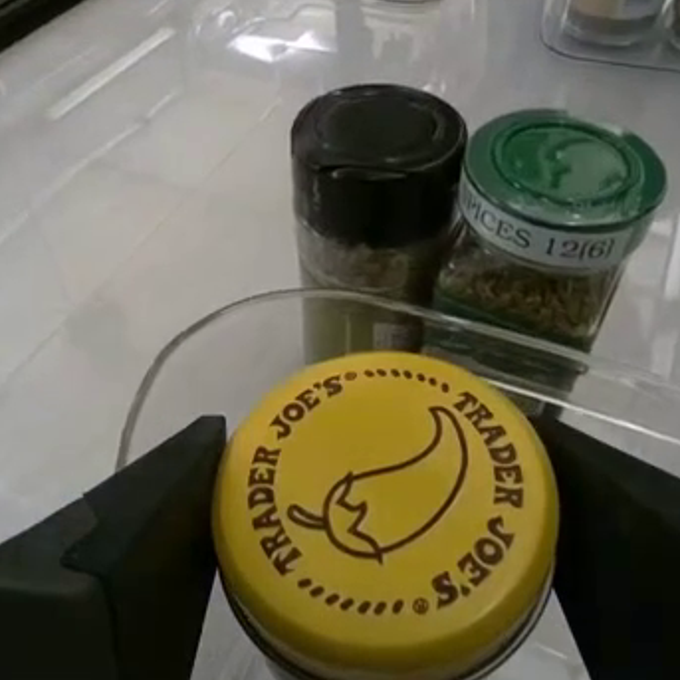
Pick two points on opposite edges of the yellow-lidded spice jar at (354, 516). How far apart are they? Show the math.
Real span ≈ 4.5 cm
Opposite edges: (213, 516), (558, 516)
Span in pixels = 558 − 213 = 345 px
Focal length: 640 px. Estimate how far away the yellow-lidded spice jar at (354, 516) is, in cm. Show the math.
Distance from the camera = focal length × real span ÷ span in pixels = 640 × 4.5 ÷ 345 = 8.3 cm
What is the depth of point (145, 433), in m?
0.224
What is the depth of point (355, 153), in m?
0.146
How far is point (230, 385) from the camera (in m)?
0.236
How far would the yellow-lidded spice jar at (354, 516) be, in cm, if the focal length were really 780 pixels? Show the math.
Distance from the camera = focal length × real span ÷ span in pixels = 780 × 4.5 ÷ 345 = 10.2 cm
